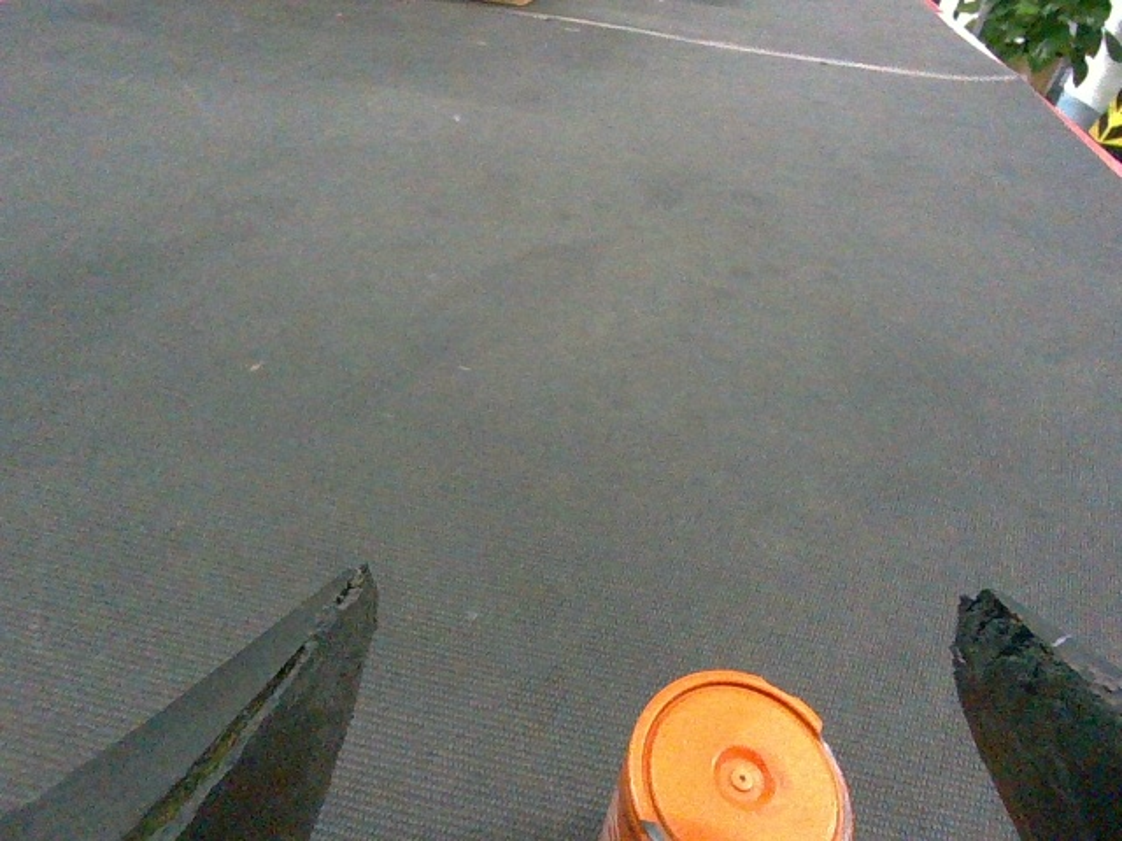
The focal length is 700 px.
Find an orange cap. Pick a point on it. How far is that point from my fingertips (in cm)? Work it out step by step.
Where the fingertips would meet: pixel (632, 590), depth ≈ 10.1 cm
Orange cap: pixel (730, 761), depth ≈ 13.6 cm
Forward = object depth - fingertip depth = 13.6 - 10.1 = 3.5 cm
Right of the fingertips ≈ 2.2 cm
Down from the fingertips ≈ 4.2 cm
Distance = sqrt(forward^2 + right^2 + down^2) = sqrt(3.5^2 + 2.2^2 + 4.2^2) = 5.9 cm
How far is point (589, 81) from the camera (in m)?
0.81
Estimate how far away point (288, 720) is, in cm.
7.5
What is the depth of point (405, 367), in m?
0.36
